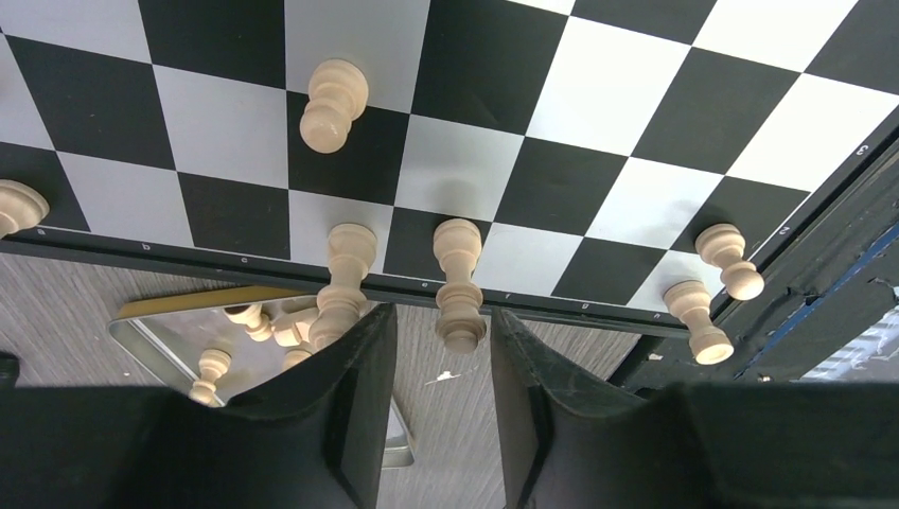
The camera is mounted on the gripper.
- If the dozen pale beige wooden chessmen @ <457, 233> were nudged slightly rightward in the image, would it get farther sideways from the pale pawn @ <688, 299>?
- no
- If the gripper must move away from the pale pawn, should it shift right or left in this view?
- left
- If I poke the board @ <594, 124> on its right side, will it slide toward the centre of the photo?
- yes
